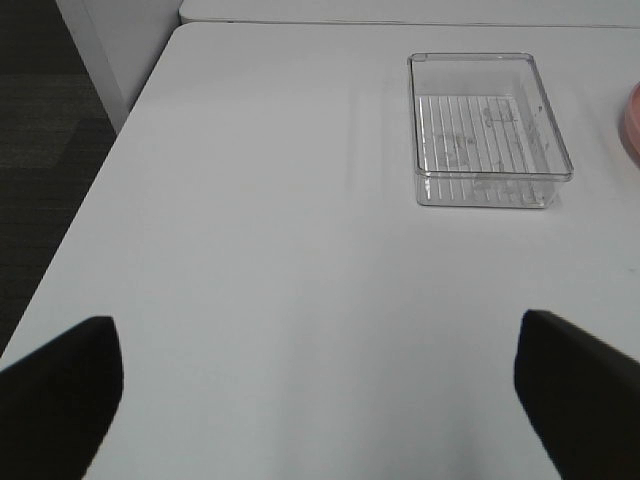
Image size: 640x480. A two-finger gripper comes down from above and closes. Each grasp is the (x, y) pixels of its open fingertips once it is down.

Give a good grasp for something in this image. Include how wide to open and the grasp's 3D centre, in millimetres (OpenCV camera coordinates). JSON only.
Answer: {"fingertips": [[399, 129], [424, 130]], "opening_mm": 26, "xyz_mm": [98, -92, 517]}

